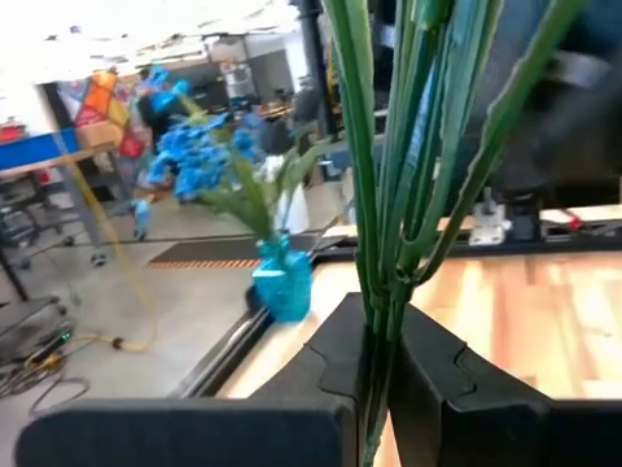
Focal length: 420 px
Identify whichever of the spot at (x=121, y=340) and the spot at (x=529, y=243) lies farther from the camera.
the spot at (x=121, y=340)

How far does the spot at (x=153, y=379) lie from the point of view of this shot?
about 2.10 metres

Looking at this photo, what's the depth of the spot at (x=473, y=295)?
about 0.58 metres

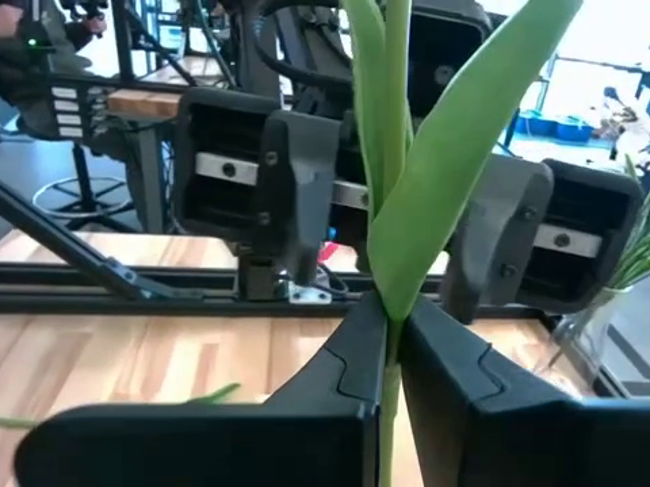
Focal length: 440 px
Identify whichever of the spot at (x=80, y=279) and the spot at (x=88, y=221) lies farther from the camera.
the spot at (x=88, y=221)

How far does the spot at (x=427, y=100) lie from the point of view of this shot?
about 0.19 metres

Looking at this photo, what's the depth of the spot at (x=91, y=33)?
about 1.60 metres

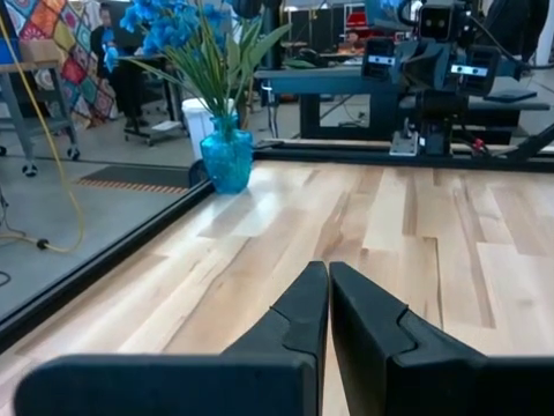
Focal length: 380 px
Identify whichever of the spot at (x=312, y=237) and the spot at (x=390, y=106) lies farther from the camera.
the spot at (x=390, y=106)

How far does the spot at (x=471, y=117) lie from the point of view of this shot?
about 0.96 metres

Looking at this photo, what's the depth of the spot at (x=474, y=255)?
about 0.42 metres

